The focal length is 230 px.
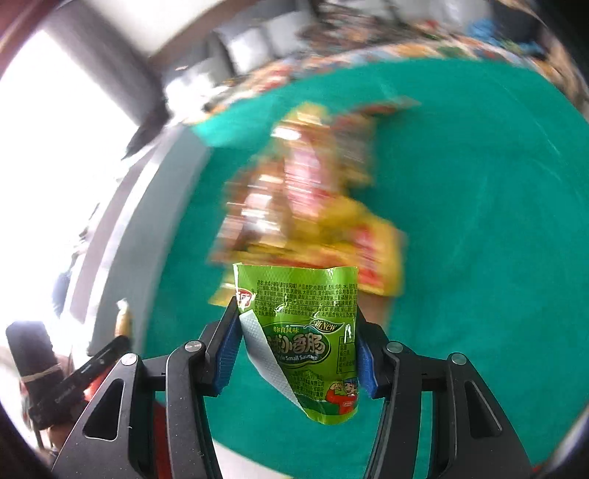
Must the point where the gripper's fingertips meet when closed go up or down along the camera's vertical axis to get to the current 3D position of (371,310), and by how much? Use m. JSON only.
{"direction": "down", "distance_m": 0.022}

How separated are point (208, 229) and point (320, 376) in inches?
12.04

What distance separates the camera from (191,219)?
0.381 metres

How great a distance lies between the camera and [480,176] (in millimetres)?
180

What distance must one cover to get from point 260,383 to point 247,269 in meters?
0.160

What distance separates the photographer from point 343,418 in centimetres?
7.9

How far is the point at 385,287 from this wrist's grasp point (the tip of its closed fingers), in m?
0.088

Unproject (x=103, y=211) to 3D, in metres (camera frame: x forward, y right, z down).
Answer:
(0.472, -0.530, -0.090)

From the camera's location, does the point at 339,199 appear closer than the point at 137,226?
Yes

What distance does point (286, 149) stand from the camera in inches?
9.26

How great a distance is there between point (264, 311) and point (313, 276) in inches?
1.04

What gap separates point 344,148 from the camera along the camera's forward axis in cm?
22.7

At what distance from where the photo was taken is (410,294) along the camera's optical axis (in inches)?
6.85

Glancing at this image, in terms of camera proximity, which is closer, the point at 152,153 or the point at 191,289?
the point at 191,289

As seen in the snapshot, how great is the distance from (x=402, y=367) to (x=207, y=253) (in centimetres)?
30.3

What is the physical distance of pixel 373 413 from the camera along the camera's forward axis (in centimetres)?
14.0

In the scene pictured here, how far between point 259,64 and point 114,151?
4.424 feet

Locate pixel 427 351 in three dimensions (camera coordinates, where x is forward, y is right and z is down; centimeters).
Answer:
(14.6, 11.0, 8.7)

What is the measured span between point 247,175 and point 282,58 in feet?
3.595

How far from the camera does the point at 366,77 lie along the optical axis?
1.208ft

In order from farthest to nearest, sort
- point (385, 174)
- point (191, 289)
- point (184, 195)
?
point (184, 195), point (191, 289), point (385, 174)

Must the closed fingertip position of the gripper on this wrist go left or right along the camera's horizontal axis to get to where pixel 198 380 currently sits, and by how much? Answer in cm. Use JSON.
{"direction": "left", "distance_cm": 3.3}

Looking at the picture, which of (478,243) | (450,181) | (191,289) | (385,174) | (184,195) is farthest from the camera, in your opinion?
(184,195)

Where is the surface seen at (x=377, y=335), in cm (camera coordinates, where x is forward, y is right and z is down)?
(8.3, 3.5, 3.8)

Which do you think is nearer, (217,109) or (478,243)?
(478,243)

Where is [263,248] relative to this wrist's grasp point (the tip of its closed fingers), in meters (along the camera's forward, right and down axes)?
(0.102, -0.030, -0.032)

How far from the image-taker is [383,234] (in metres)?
0.192
